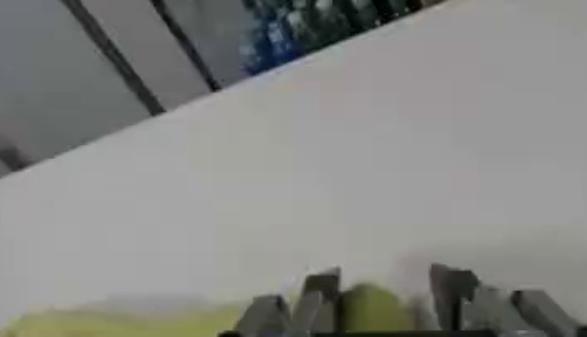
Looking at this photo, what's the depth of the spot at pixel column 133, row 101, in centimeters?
221.4 centimeters
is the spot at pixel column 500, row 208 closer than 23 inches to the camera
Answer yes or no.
yes
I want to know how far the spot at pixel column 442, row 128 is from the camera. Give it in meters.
0.327 meters
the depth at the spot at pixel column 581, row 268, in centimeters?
20.8 centimeters
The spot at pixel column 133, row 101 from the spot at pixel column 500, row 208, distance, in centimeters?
210.0 centimeters
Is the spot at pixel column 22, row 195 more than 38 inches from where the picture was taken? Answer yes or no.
no
